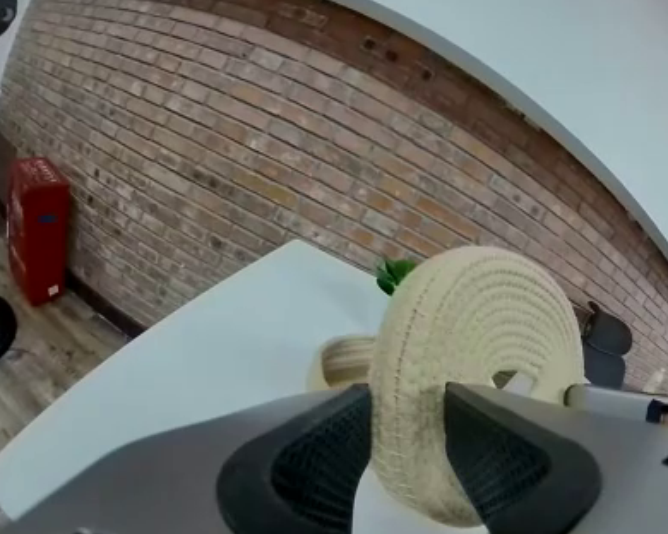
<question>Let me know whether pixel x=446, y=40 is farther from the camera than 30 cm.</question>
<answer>Yes.</answer>
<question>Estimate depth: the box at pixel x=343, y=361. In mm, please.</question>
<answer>336 mm.</answer>
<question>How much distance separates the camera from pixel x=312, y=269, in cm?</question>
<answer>68.3 cm.</answer>
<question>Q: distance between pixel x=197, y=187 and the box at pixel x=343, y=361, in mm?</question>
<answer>793 mm.</answer>
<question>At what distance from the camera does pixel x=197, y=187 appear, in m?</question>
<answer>0.843 m.</answer>
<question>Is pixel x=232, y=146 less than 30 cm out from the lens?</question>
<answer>No.</answer>
